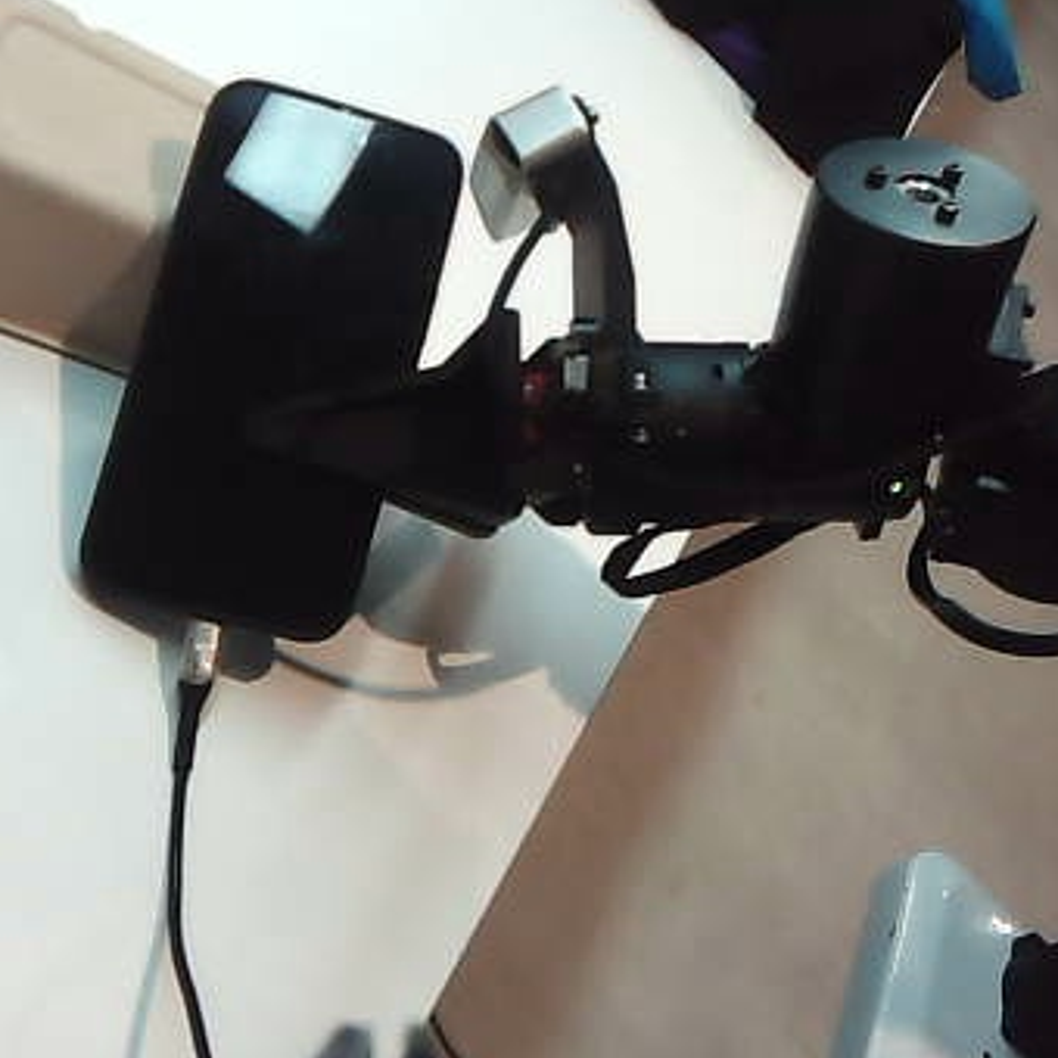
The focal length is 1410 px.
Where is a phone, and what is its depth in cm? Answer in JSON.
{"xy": [259, 350], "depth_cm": 44.1}
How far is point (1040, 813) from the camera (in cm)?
222.0
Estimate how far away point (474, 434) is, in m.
0.411
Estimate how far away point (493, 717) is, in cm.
49.8
